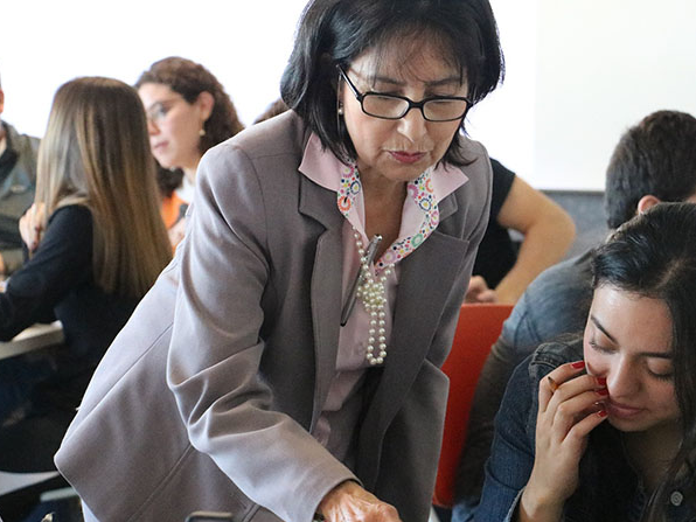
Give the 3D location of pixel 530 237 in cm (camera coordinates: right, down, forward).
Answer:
(50, -6, 315)

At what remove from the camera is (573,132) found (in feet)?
16.0

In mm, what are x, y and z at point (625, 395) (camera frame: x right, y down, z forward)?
(345, 167, 1439)

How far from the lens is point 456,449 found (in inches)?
82.5

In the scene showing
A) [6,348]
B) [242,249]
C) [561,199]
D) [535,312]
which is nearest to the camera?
[242,249]

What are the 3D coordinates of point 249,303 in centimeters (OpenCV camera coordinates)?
(-12, 5, 142)

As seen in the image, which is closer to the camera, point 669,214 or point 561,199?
point 669,214

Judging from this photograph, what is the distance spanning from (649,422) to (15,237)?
290 cm

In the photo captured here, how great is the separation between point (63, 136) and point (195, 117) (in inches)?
35.8

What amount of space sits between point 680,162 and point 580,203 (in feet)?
8.29

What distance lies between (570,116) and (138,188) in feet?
8.25

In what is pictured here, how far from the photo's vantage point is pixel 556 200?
4922mm

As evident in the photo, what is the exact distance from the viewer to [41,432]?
291 cm

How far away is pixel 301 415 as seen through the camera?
1.53m

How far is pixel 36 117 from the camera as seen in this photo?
5.16 meters

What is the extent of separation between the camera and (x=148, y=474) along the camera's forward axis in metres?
1.55

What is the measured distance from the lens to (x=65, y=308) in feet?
9.63

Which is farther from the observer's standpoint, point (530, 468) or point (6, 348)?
point (6, 348)

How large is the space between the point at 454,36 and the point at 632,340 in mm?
433

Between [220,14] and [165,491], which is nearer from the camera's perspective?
[165,491]

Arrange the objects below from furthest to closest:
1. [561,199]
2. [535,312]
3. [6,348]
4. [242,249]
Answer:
[561,199]
[6,348]
[535,312]
[242,249]

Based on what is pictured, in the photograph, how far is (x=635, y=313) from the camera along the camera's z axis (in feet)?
4.72

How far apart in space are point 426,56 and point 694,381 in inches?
20.0
